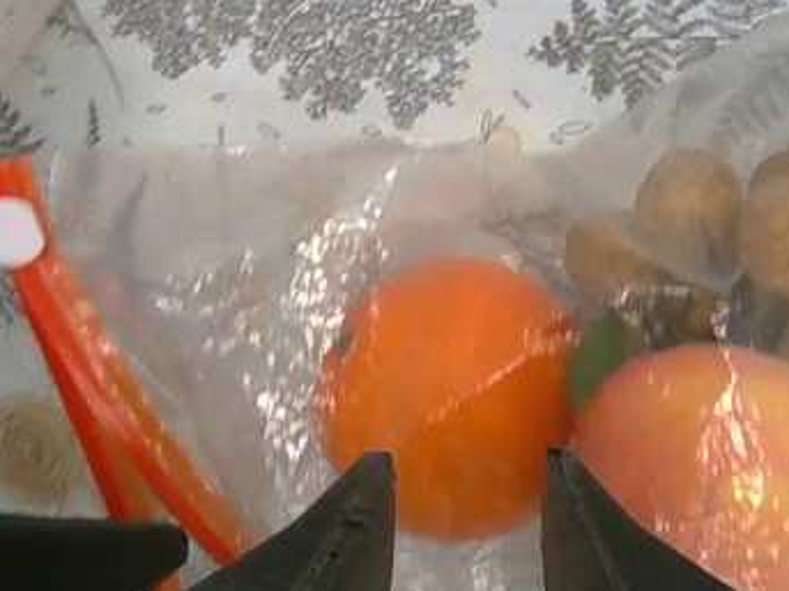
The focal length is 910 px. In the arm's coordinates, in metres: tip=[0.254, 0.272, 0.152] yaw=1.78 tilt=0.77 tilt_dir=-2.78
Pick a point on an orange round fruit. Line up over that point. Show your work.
Orange round fruit: at (445, 369)
Where the gripper would land: (513, 404)
Error right in the image ≈ -0.017 m
Error up in the image ≈ 0.009 m
Image right, in the arm's axes = (cos(yaw), sin(yaw)) = (cos(1.78), sin(1.78)) = (-0.208, 0.978)
Image up, in the arm's axes = (-sin(yaw), cos(yaw)) = (-0.978, -0.208)
Move = error right * image right + error up * image up = -0.017 * (-0.208, 0.978) + 0.009 * (-0.978, -0.208) = (-0.005, -0.018) m
Target = tip + move = (0.254, 0.272) + (-0.005, -0.018) = (0.249, 0.254) m
Length of the move = sqrt((-0.005)^2 + (-0.018)^2) = 0.019 m
Already lined up (within 0.02 m)? 0.019 < 0.02, so yes
